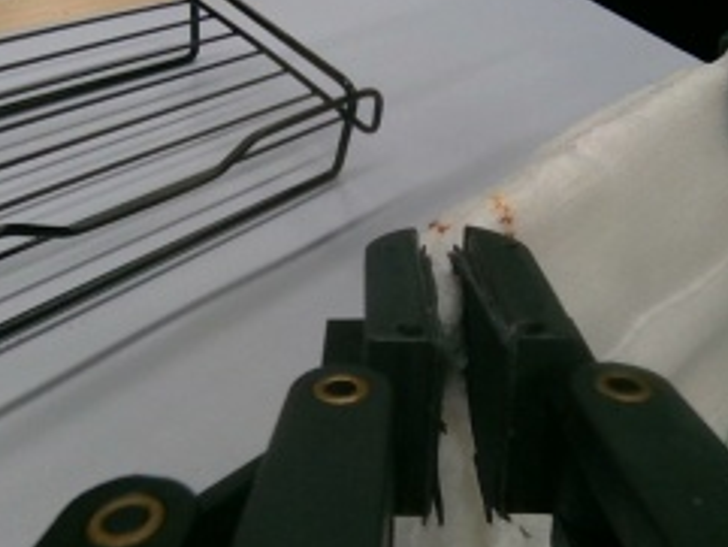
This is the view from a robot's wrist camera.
Query: What depth does the camera see the spot at pixel (551,113) at?
(a) 189 mm
(b) 102 mm
(c) 349 mm
(d) 645 mm
Result: (c)
Query: farther from camera: the spot at pixel (49,415) or the spot at pixel (376,228)?
(a) the spot at pixel (49,415)
(b) the spot at pixel (376,228)
Result: (b)
Query: How far off is the spot at pixel (345,83) from whoever took this picture?
(a) 252 mm
(b) 468 mm
Result: (a)
Query: What distance separates the spot at pixel (58,385) from the camera?
(a) 197 mm
(b) 139 mm
(c) 278 mm
Result: (a)
